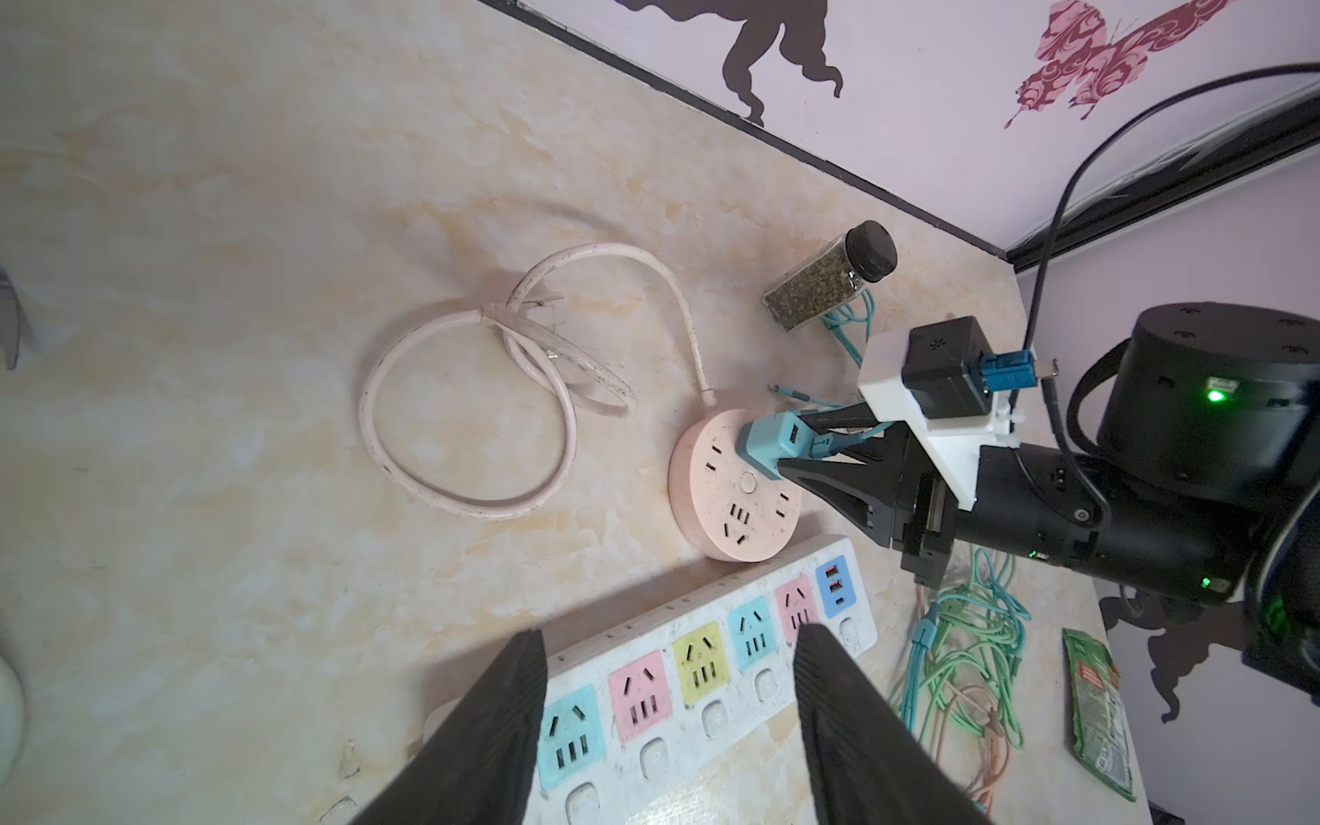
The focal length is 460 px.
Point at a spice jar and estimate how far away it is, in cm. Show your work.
Position in the image: (859, 256)
Endpoints: (815, 253), (848, 301)
Size in pixels = sqrt((848 - 815)^2 + (301 - 253)^2) = 58 px
Actual size ≈ 4.4 cm
Depth = focal length * actual size / size in pixels = 460 * 4.4 / 58 = 34.9 cm
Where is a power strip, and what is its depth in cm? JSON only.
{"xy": [676, 683], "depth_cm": 26.6}
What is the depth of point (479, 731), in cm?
6.6
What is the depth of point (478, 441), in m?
0.272
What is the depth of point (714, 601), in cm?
29.1
